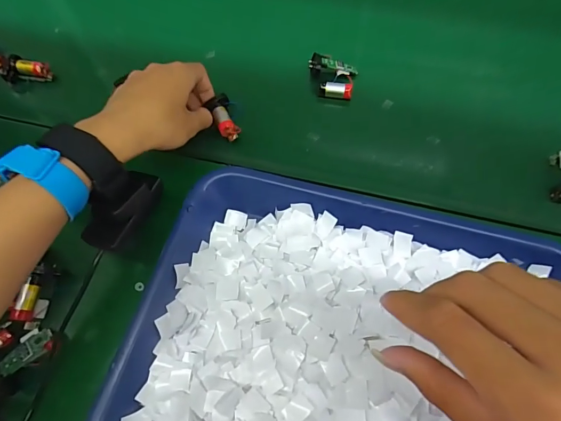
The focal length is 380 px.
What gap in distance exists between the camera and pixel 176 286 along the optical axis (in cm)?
30.5

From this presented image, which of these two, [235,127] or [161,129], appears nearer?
[161,129]

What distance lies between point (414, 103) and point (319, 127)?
106 mm

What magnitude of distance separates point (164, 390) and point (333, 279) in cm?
15.3

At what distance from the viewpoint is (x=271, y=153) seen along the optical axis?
389 mm

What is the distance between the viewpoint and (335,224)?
33.0 cm

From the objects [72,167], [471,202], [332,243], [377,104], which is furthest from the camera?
[377,104]

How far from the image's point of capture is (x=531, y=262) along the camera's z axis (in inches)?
12.07

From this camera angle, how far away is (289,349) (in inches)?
11.42

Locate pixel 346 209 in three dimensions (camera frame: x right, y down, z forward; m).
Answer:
(0.058, 0.000, 0.326)

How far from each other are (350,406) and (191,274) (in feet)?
0.518

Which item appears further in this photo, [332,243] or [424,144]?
[424,144]

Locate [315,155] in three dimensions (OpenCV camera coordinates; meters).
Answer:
(0.037, -0.058, 0.389)

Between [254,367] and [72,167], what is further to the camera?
[254,367]

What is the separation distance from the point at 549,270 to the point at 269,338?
23.4 centimetres

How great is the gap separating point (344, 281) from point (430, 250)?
3.19 inches

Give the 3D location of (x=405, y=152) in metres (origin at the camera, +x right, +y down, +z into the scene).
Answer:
(0.130, -0.060, 0.387)

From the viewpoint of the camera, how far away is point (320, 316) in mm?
296

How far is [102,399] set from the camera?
262 mm

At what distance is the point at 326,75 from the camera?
0.416m

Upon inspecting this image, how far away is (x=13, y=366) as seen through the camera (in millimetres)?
286

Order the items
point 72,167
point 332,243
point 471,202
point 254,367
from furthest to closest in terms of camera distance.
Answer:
point 471,202 > point 332,243 > point 254,367 > point 72,167

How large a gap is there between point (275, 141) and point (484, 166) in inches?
8.28
